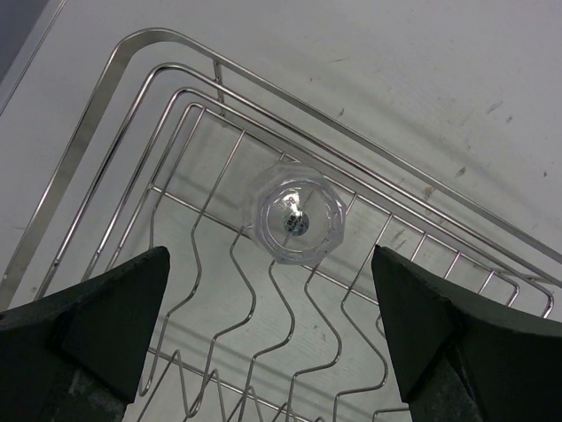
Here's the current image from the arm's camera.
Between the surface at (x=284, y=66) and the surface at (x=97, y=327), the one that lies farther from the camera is the surface at (x=284, y=66).
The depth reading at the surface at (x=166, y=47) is 24.8cm.
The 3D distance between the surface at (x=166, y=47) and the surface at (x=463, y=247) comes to 27.6cm.
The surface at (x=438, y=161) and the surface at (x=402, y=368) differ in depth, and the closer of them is the surface at (x=402, y=368).
